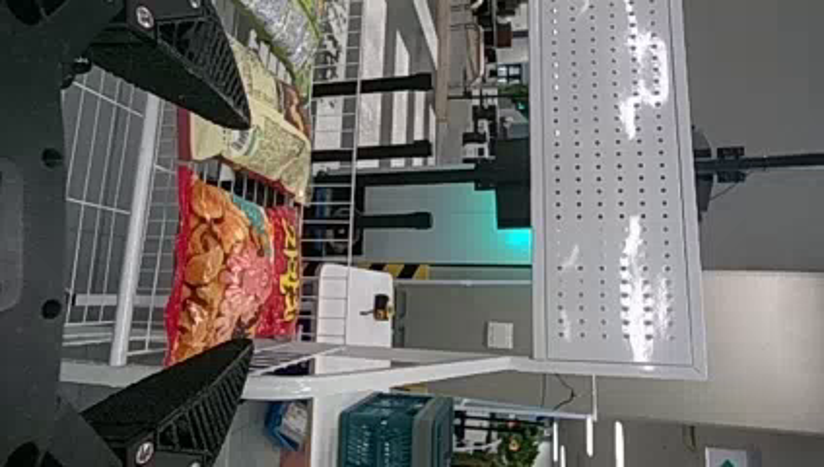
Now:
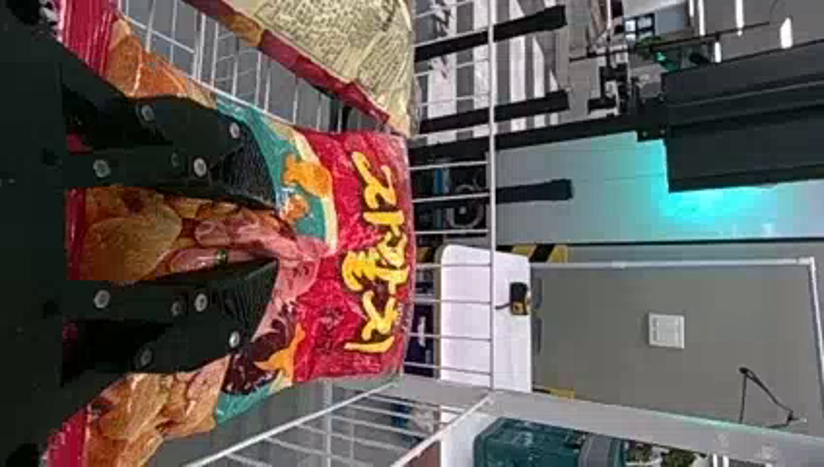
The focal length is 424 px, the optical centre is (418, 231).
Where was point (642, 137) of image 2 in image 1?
[477, 187]
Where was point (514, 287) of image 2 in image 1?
[378, 297]
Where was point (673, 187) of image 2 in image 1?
[500, 225]
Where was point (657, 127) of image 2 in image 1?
[488, 181]
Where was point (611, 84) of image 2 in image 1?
[482, 122]
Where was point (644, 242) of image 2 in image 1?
[487, 264]
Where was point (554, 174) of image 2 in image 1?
[418, 207]
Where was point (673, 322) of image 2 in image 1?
[505, 328]
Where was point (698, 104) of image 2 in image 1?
[513, 168]
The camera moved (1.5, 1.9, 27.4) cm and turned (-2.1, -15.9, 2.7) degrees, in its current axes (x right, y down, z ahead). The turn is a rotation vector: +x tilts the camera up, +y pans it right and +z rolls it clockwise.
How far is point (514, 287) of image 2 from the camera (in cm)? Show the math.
Same point in image 1: (378, 297)
Lens distortion: small
Without the rotation = (378, 297) rotated by (2.1, 15.9, -2.7) degrees = (499, 281)
Disparity in x = 499 − 514 = -15 px
Pixels from centre = 499 − 418 = 81 px
Depth = (focal length × move right − pixels from centre × move ahead) ÷ disparity = (424 × 1.5 − 81 × 27.4) ÷ (-15) = (636 − 2219.4) ÷ (-15) = -1583.4 ÷ (-15) = 105.6 cm
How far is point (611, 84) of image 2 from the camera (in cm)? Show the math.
Same point in image 1: (482, 122)
Lens distortion: small
Without the rotation = (482, 122) rotated by (2.1, 15.9, -2.7) degrees = (606, 89)
Disparity in x = 606 − 611 = -5 px, too small to triangulate
Depth by eye ≈ 772.3 cm
